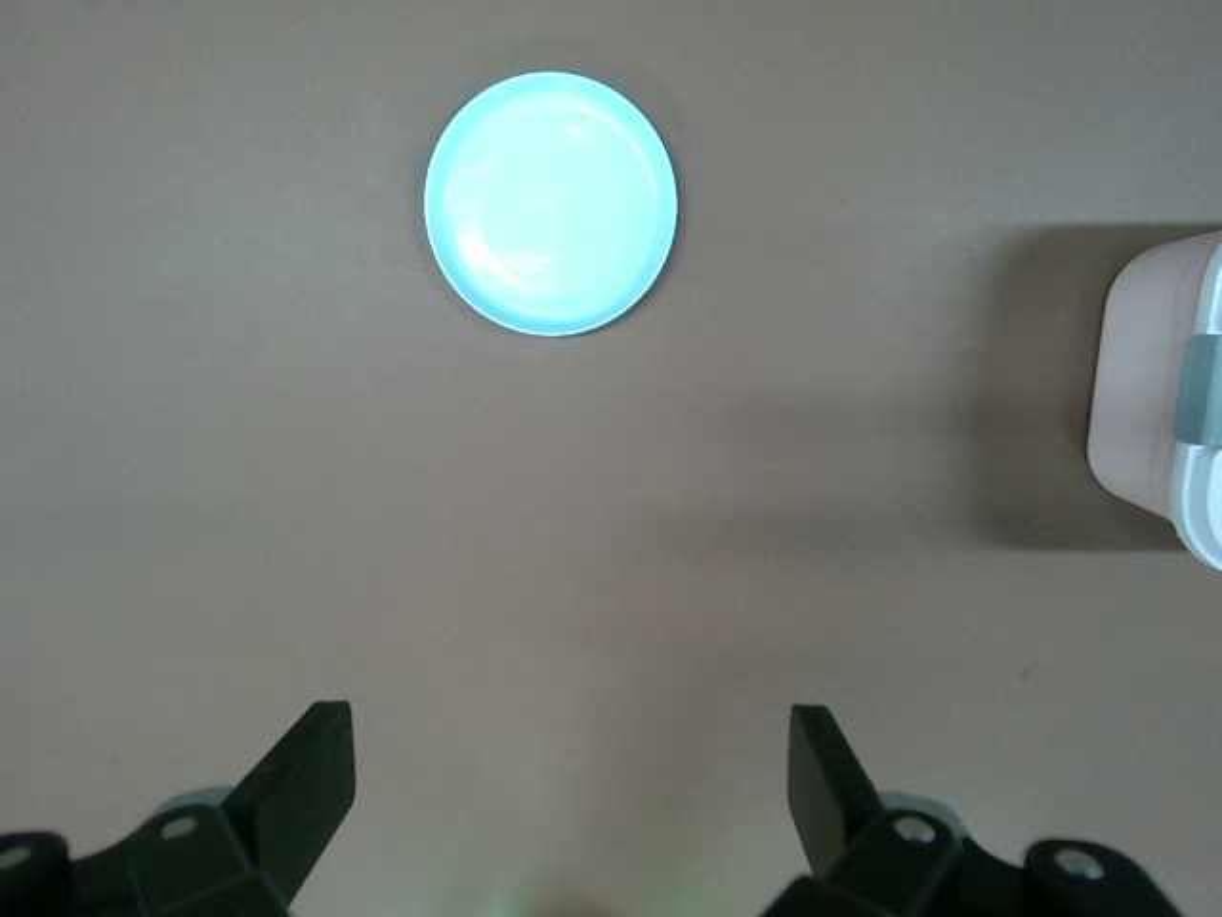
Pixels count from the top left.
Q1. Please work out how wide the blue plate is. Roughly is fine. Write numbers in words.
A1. nineteen centimetres

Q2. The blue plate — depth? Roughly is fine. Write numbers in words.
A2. fifty-six centimetres

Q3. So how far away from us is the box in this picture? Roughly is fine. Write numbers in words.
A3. forty-seven centimetres

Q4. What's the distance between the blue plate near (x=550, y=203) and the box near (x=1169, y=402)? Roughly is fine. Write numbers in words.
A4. forty-four centimetres

